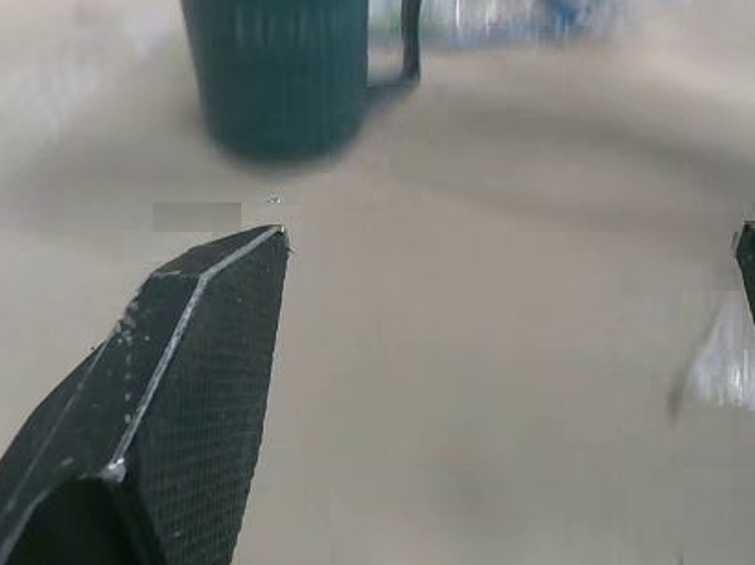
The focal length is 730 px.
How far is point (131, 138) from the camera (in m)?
0.324
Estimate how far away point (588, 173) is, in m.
0.322
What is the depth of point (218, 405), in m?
0.074
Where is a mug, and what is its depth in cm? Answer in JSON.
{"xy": [310, 74], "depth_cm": 30.6}
